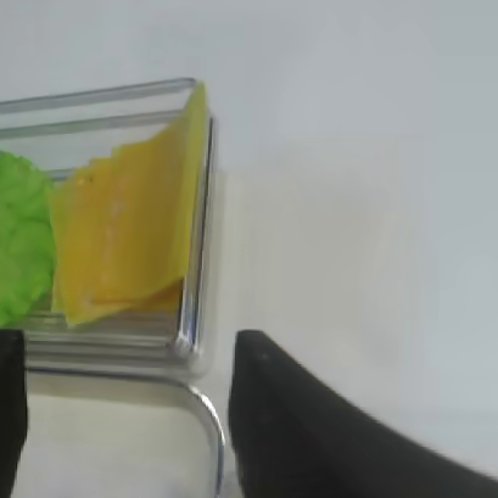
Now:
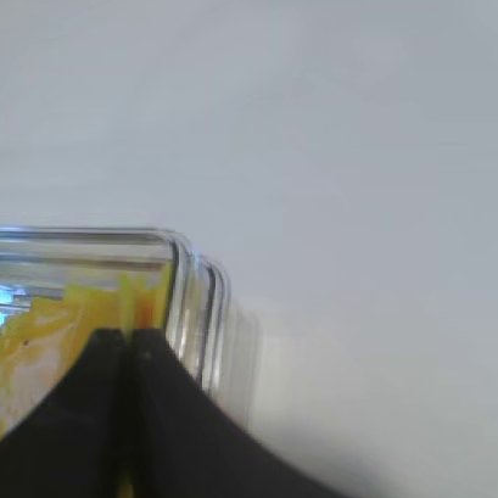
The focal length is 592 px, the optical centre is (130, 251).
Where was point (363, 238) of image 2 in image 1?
[286, 120]
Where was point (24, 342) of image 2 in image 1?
[91, 181]
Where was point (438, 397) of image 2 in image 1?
[328, 190]
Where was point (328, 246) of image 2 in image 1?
[267, 126]
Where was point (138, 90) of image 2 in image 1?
[142, 52]
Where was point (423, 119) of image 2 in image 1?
[315, 59]
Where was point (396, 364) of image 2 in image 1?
[306, 179]
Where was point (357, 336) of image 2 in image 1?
[285, 169]
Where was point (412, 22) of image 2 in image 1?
[308, 10]
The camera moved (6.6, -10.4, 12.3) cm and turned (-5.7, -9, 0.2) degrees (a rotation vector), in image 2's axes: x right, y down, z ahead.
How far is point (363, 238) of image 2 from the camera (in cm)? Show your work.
Same point in image 1: (286, 120)
Lens distortion: small
Without the rotation = (286, 120) rotated by (5.7, 9, -0.2) degrees = (396, 46)
Disparity in y = 46 - 238 = -192 px
Pixels from centre = 46 - 251 = -205 px
Depth = (focal length * move down - pixels from centre * move ahead) / disparity = (592 * (-10.4) - (-205) * 12.3) / (-192) = (-6156.8 - (-2521.5)) / (-192) = -3635.3 / (-192) = 18.9 cm
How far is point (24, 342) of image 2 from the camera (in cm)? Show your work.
Same point in image 1: (91, 181)
Lens distortion: small
Without the rotation = (91, 181) rotated by (5.7, 9, -0.2) degrees = (184, 120)
Disparity in y = 120 - 342 = -222 px
Pixels from centre = 120 - 251 = -131 px
Depth = (focal length * move down - pixels from centre * move ahead) / disparity = (592 * (-10.4) - (-131) * 12.3) / (-222) = (-6156.8 - (-1611.3)) / (-222) = -4545.5 / (-222) = 20.5 cm
